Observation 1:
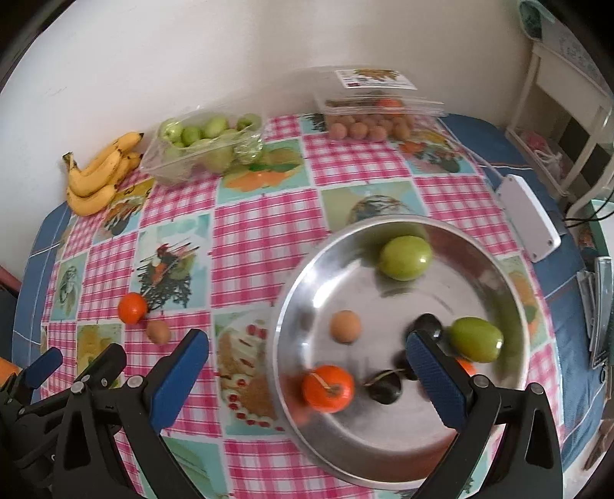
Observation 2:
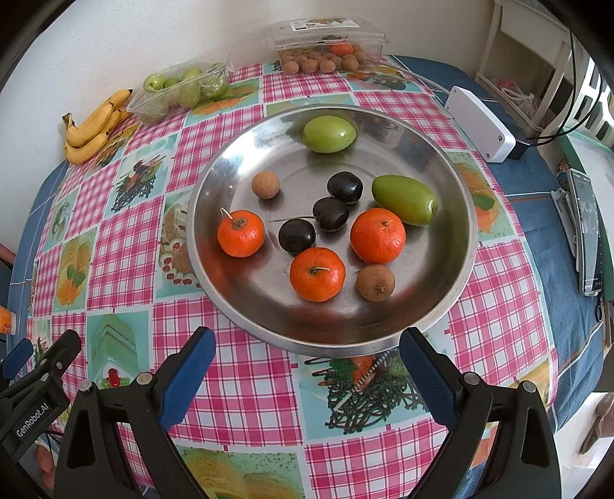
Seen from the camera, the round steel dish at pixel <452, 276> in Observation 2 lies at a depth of 0.140m.
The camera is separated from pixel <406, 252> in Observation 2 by 0.175m.
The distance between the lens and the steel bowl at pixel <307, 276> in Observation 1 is 0.189m.
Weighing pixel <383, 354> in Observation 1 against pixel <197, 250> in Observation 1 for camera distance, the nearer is pixel <383, 354> in Observation 1.
